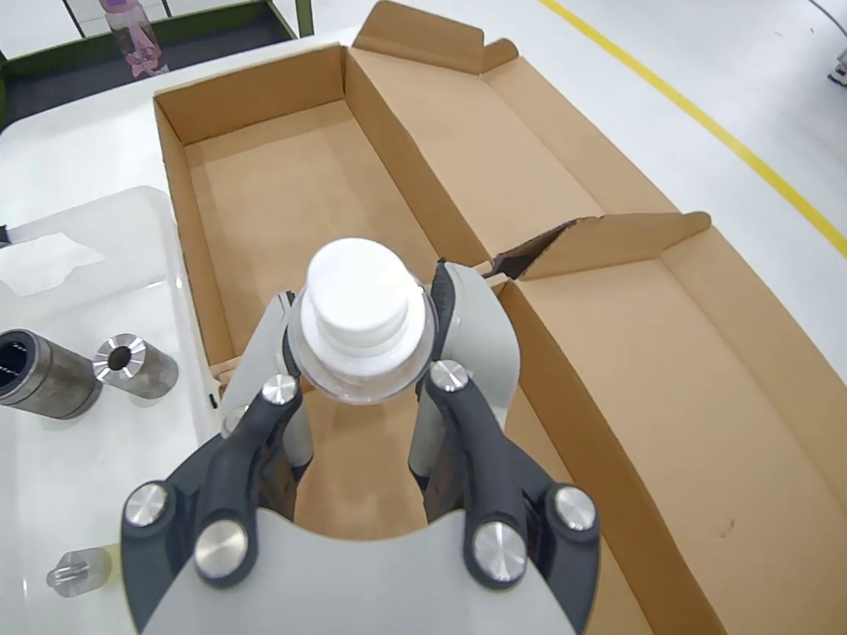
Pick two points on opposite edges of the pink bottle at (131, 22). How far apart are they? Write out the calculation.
Actual size ~ 7.5 cm
Endpoints: (111, 32), (147, 16)
Size in pixels = sqrt((147 - 111)**2 + (32 - 16)**2) = 39 px
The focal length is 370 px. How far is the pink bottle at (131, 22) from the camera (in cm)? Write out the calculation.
Distance from the camera = focal length * actual size / size in pixels = 370 * 7.5 / 39 = 71.2 cm
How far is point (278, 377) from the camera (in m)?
0.092
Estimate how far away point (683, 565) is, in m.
0.184
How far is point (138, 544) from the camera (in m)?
0.063
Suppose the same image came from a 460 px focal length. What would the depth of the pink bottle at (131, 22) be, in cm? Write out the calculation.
Distance from the camera = focal length * actual size / size in pixels = 460 * 7.5 / 39 = 88.5 cm
